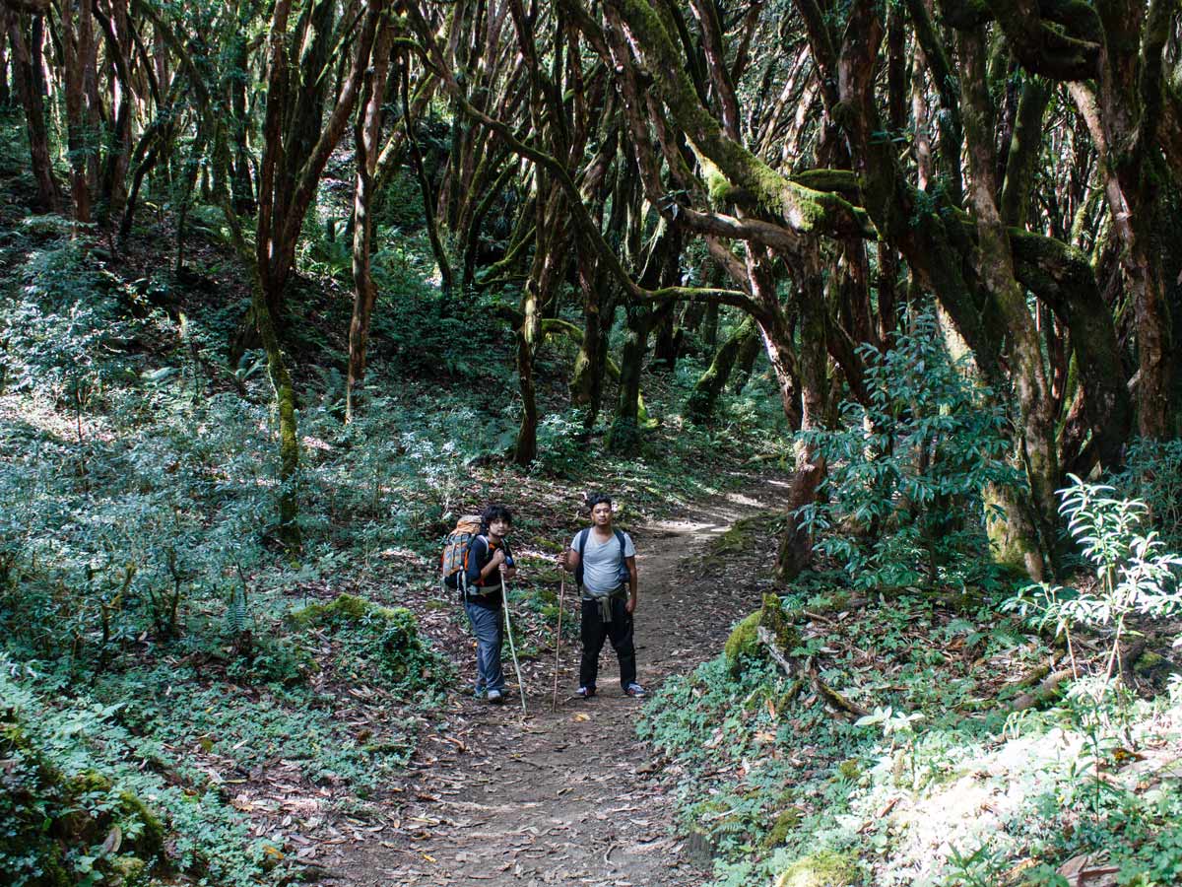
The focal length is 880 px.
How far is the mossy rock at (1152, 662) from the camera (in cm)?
527.3
